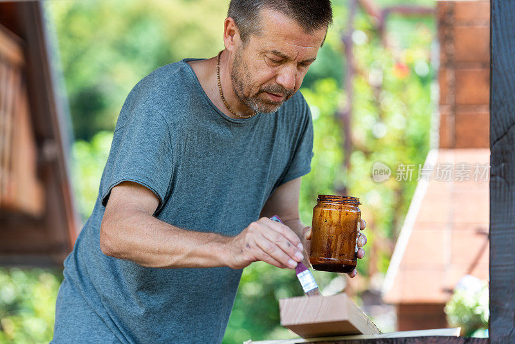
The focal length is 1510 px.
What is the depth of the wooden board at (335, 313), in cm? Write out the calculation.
Edges: (280, 324), (369, 318)
Actual size ≈ 13.0 cm
Size in the image = √((369 − 280)² + (324 − 318)²) = 89 px
Distance = focal length × actual size ÷ size in the image = 1510 × 13.0 ÷ 89 = 220.6 cm
